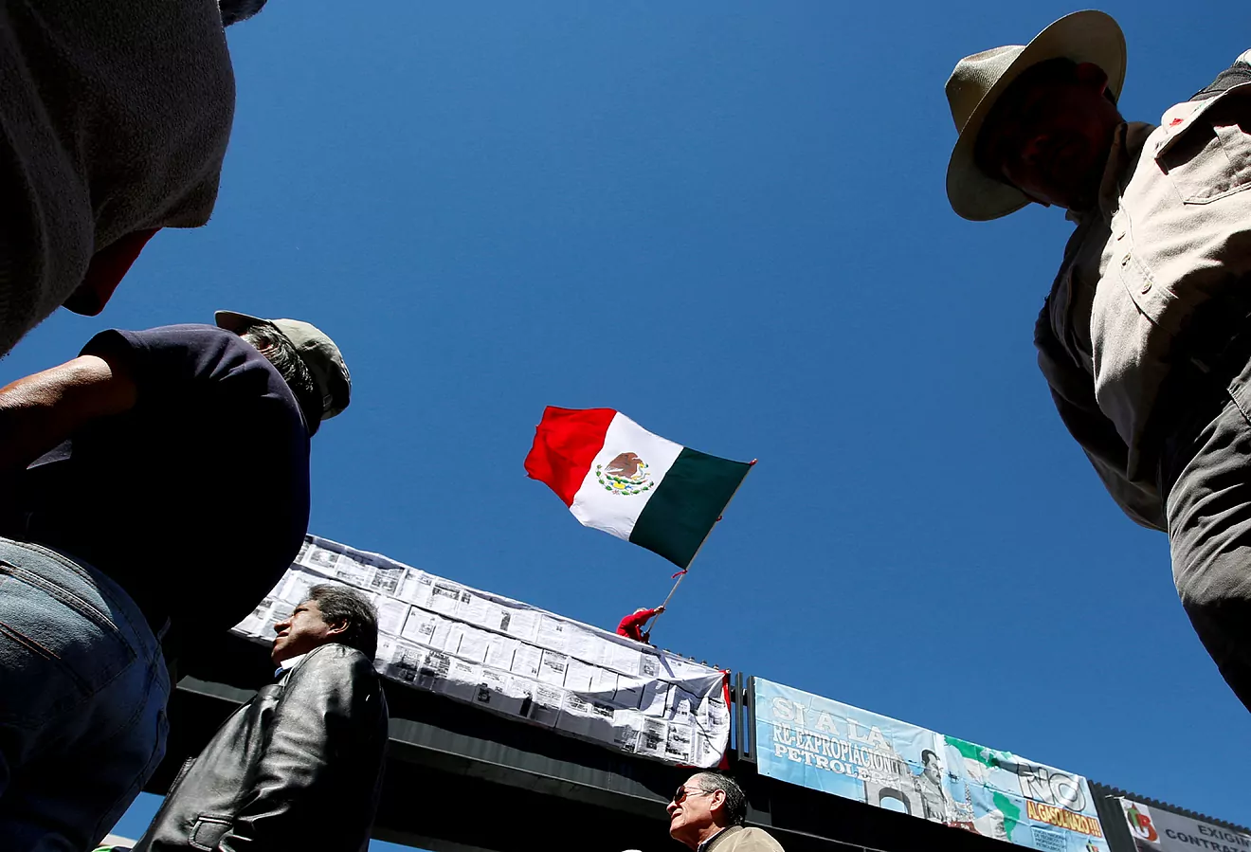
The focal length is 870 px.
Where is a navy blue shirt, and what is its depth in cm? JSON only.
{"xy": [182, 478], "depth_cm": 120.7}
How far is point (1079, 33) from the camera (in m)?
1.710
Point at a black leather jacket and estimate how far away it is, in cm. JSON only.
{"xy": [286, 766], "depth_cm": 144.7}
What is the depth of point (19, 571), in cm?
97.4
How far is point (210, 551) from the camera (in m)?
1.220
